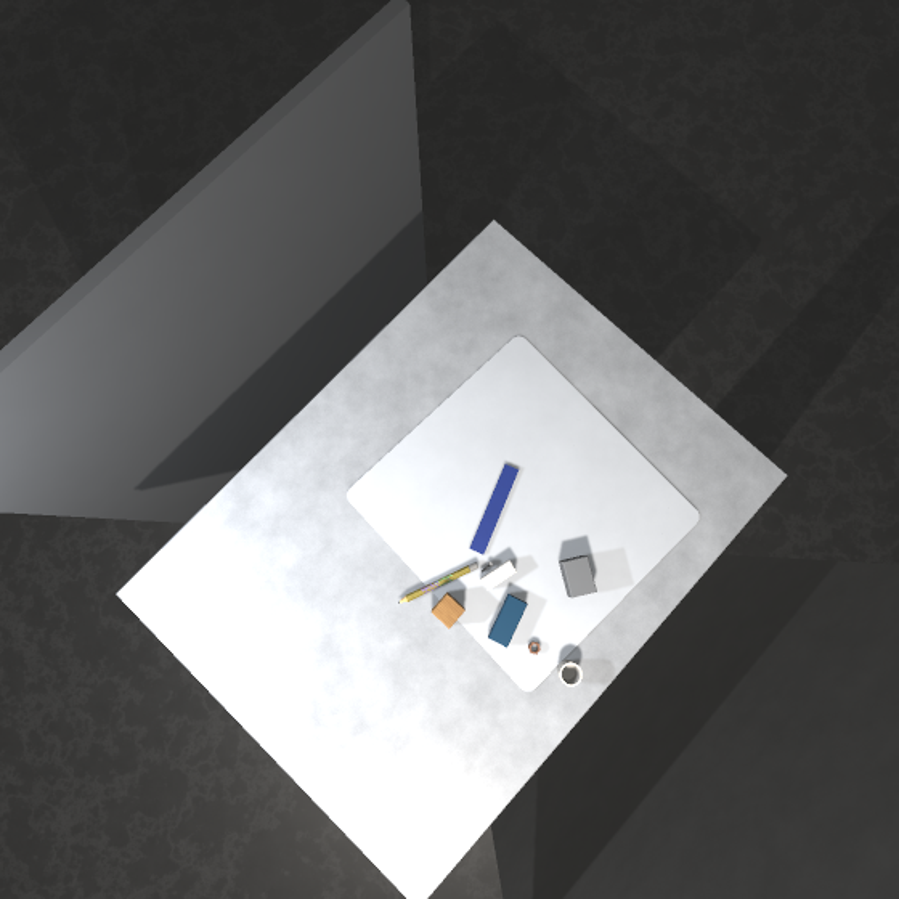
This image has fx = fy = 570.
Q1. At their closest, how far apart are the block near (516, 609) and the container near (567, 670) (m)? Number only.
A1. 0.080

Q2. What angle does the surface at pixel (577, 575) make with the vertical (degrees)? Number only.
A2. 89

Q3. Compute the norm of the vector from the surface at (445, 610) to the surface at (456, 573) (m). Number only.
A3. 0.059

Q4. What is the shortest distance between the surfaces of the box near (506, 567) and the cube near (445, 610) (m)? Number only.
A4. 0.043

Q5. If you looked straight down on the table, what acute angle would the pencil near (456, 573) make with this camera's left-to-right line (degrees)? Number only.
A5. 25

